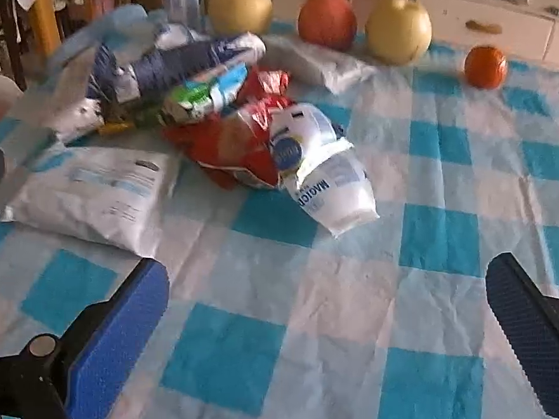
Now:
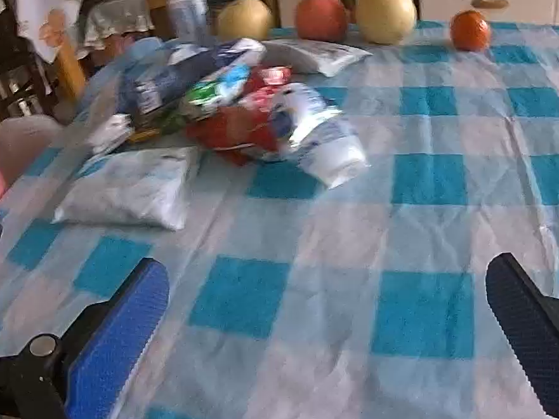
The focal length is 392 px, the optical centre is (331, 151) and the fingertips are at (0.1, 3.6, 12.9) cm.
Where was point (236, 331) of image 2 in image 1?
[219, 402]
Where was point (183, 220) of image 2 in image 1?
[155, 249]
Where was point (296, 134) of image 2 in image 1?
[303, 169]
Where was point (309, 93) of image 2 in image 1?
[320, 119]
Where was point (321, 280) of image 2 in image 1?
[319, 354]
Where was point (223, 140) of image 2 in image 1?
[211, 156]
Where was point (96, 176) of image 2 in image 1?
[55, 175]
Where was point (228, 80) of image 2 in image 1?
[224, 83]
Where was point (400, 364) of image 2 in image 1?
out of view
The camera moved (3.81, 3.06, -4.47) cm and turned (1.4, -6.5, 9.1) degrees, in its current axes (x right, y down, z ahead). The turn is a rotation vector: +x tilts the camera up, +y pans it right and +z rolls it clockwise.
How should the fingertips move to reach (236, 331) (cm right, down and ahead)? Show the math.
In image 1: (219, 402)
Lens distortion: too large to triangulate
Depth by eye ≈ 20.4 cm
Right of the camera ≈ -5.5 cm
Down from the camera ≈ 10.3 cm
Offset = (right, down, depth) - fingertips = (-5.5, 10.3, 20.4) - (0.1, 3.6, 12.9) = (-5.6, 6.7, 7.5) cm
If I closed now, would that point be between the fingertips? no
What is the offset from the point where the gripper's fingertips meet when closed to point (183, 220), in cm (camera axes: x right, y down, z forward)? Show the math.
In image 1: (155, 249)
Lens distortion: too large to triangulate
Depth by eye ≈ 28.1 cm
Right of the camera ≈ -11.3 cm
Down from the camera ≈ 5.3 cm
Offset = (right, down, depth) - fingertips = (-11.3, 5.3, 28.1) - (0.1, 3.6, 12.9) = (-11.4, 1.7, 15.2) cm
If I closed now, would that point be between the fingertips? no
